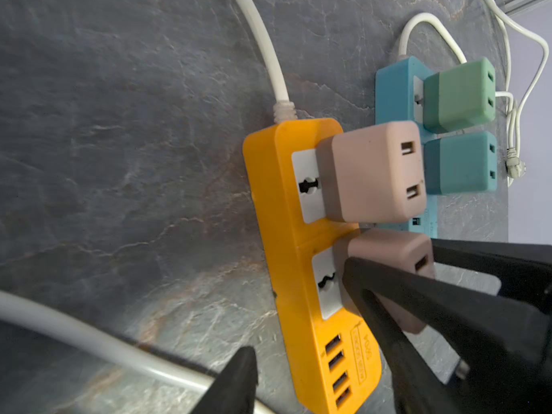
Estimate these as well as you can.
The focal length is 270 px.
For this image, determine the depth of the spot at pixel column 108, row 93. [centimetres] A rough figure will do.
12 centimetres
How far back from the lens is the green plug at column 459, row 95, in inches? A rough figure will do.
7 inches
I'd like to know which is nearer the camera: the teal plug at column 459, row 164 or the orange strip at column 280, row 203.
the orange strip
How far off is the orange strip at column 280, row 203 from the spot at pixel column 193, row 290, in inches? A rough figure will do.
2 inches
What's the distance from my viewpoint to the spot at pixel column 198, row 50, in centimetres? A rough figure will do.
14 centimetres
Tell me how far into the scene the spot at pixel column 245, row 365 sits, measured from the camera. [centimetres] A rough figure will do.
8 centimetres
